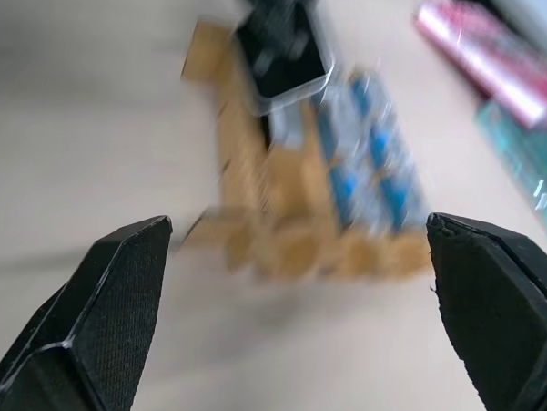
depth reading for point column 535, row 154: 17.6 in
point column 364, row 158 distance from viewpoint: 10.5 in
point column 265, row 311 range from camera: 8.5 in
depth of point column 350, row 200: 9.2 in
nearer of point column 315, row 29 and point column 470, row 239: point column 470, row 239
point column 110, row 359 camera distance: 2.6 in
